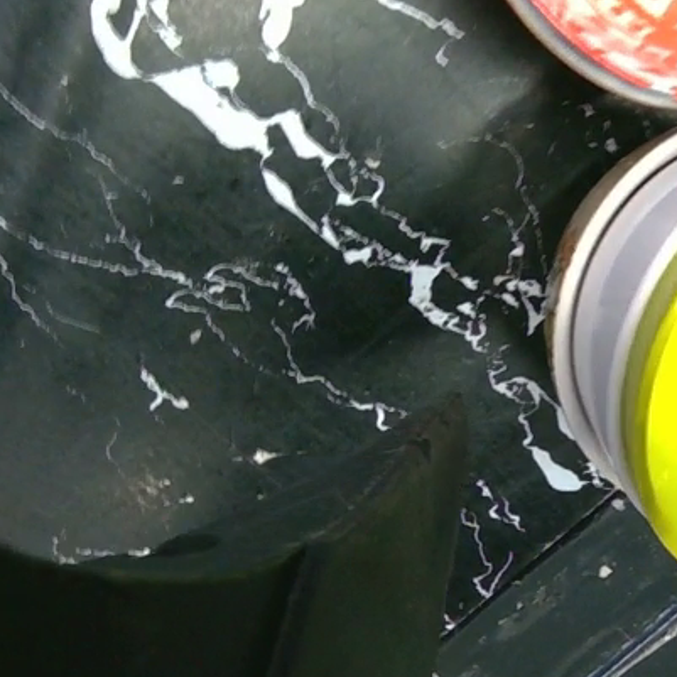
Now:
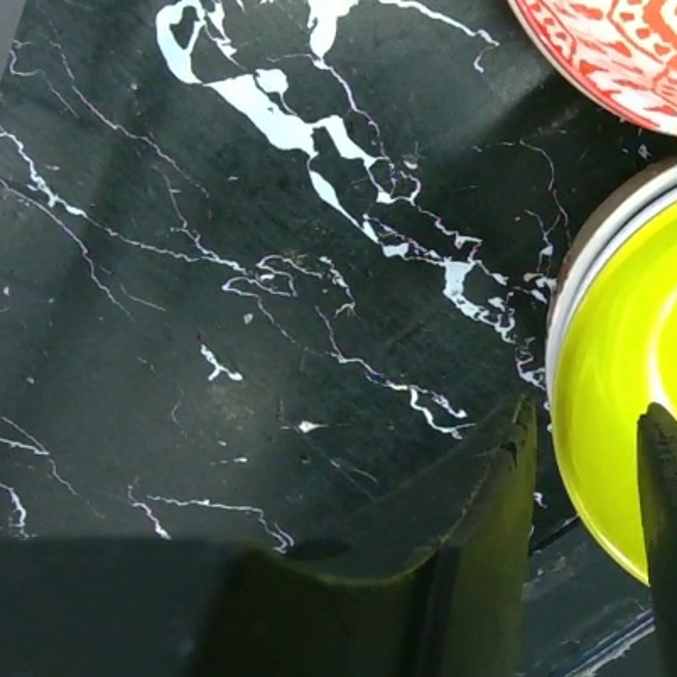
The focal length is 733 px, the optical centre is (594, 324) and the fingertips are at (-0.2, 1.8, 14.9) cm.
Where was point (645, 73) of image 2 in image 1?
[626, 44]
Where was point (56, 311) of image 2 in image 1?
out of view
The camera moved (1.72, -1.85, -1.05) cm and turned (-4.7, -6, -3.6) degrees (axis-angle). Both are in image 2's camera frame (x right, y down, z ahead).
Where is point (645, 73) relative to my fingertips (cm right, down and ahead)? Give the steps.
Same point in image 1: (626, 44)
Lens distortion: small
Without the rotation = (626, 44) rotated by (4.7, 6, 3.6) degrees = (727, -26)
Shift in y = -26 - 73 = -99 px
Pixels from centre = -26 - 324 = -350 px
Depth = (focal length · move down - pixels from centre · move ahead) / shift = (733 · (-1.85) - (-350) · (-1.05)) / (-99) = (-1356.05 - 367.5) / (-99) = -1723.55 / (-99) = 17.4 cm
Right of the camera = (x - centre x) · depth / focal length = (645 - 594) · 17.4 / 733 = 1.2 cm
Down from the camera = (y - centre y) · depth / focal length = (73 - 324) · 17.4 / 733 = -6.0 cm
Offset = (right, down, depth) - fingertips = (1.2, -6.0, 17.4) - (-0.2, 1.8, 14.9) = (1.4, -7.8, 2.5) cm
Would the fingertips close on that exact spot? no
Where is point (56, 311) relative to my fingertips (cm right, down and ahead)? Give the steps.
Same point in image 1: out of view, so can't triangulate
Depth by eye ≈ 21.7 cm
Right of the camera ≈ -16.2 cm
Down from the camera ≈ -0.4 cm
Offset = (right, down, depth) - fingertips = (-16.2, -0.4, 21.7) - (-0.2, 1.8, 14.9) = (-16.0, -2.2, 6.8) cm
Would the fingertips close on that exact spot? no
